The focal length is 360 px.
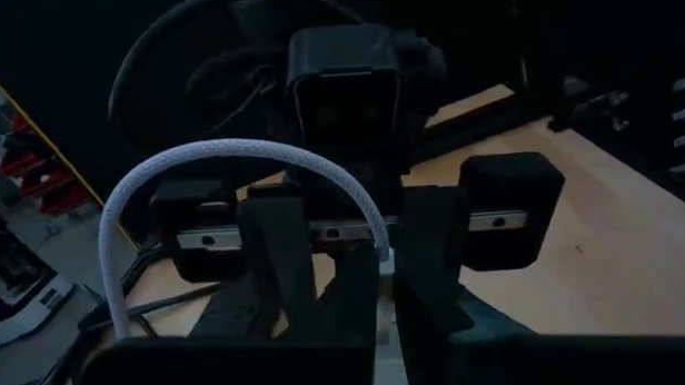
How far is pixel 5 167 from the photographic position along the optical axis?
127.06 inches

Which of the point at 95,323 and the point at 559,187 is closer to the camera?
the point at 559,187

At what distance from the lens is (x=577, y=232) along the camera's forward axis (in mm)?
328

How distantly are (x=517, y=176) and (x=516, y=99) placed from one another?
459 millimetres

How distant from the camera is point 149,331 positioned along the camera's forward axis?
0.479 meters

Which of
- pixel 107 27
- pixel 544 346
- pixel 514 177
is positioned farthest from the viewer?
pixel 107 27

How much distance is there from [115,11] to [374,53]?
110.9 centimetres

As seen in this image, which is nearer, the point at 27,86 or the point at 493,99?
the point at 493,99

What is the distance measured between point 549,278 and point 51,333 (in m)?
3.074

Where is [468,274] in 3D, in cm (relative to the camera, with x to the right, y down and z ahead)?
(12.3, 8.0, 34.8)

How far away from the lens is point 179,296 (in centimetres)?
50.4

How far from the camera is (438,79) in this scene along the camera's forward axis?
5.59 inches

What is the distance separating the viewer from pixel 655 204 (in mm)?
317

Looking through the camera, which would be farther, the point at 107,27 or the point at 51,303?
the point at 51,303

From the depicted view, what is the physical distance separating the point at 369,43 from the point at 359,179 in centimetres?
5.7

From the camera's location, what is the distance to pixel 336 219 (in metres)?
0.164

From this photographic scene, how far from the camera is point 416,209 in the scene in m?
0.152

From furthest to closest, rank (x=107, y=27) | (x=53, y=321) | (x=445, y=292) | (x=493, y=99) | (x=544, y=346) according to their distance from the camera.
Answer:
(x=53, y=321) → (x=107, y=27) → (x=493, y=99) → (x=445, y=292) → (x=544, y=346)

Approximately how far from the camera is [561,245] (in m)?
0.325

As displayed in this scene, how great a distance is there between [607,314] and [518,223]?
0.166 metres

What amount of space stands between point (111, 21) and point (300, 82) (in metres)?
1.107

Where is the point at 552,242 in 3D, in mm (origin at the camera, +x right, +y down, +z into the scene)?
(197, 46, 333)

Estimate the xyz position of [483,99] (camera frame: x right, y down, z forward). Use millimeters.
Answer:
(241, -159, 612)
